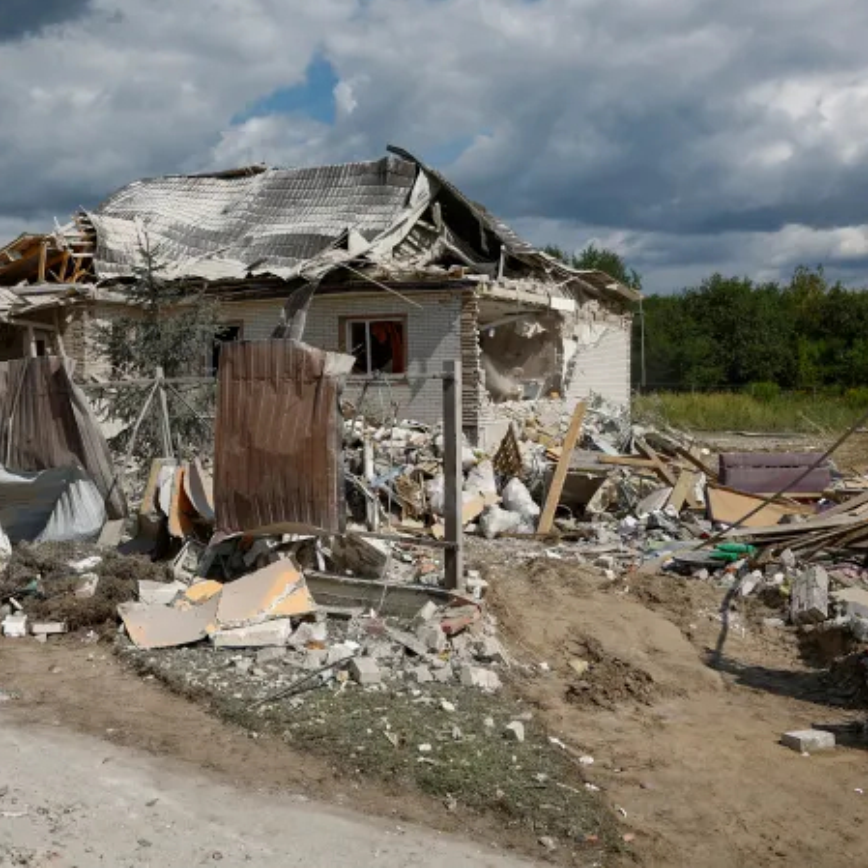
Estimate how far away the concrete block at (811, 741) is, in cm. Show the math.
Edge pixels: (780, 742), (835, 738)
Actual size ≈ 29.2 cm
Size in pixels = sqrt((835 - 780)^2 + (742 - 738)^2) = 55 px
Focal length ≈ 1000 px
Distance from the camera = focal length * actual size / size in pixels = 1000 * 29.2 / 55 = 530.9 cm
